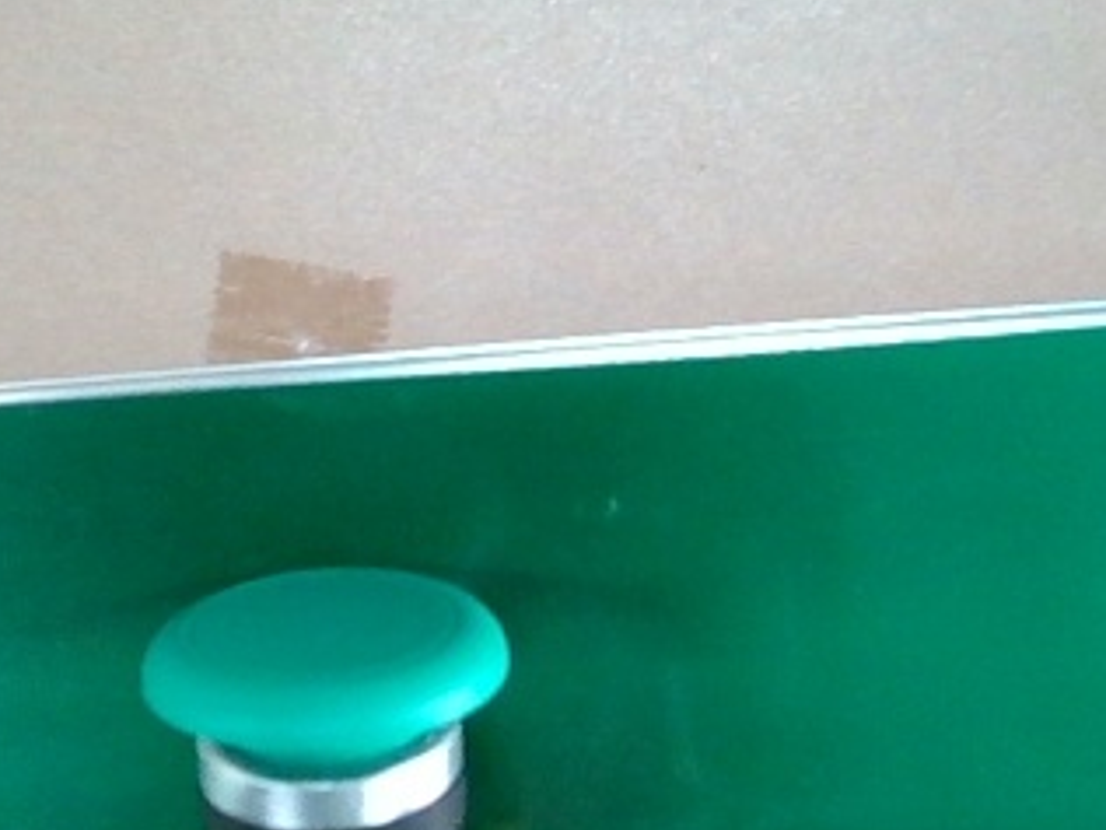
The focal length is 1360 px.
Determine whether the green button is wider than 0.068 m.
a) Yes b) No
b
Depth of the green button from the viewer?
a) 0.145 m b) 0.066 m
a
